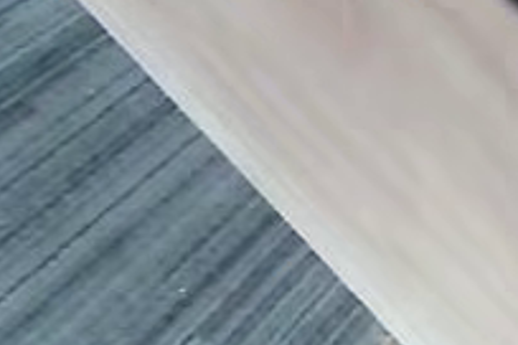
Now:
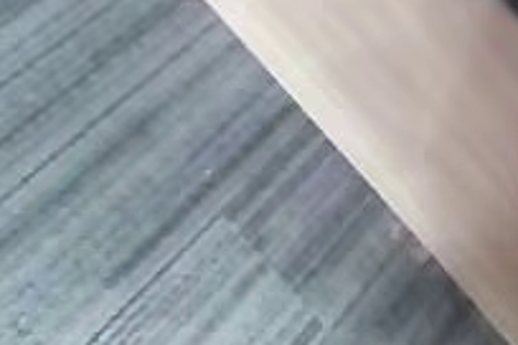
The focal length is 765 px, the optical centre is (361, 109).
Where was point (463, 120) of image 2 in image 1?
[452, 228]
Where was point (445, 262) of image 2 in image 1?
out of view
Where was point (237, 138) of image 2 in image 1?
[216, 252]
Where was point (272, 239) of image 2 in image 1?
out of view
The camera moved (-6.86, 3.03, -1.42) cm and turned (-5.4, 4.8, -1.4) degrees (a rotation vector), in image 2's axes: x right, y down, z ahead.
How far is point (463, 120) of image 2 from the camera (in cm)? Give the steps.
Match in image 1: (452, 228)
Lens distortion: small
Without the rotation = (452, 228) rotated by (5.4, -4.8, 1.4) degrees = (385, 156)
Shift in x = 385 - 463 = -78 px
Pixels from centre = 385 - 361 = 24 px
Depth = (focal length * move right - pixels from centre * move ahead) / shift = (765 * (-6.86) - 24 * (-1.42)) / (-78) = (-5247.9 - (-34.08)) / (-78) = -5213.82 / (-78) = 66.8 cm
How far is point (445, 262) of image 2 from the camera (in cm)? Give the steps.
Match in image 1: out of view, so can't triangulate
Depth ~ 69.3 cm
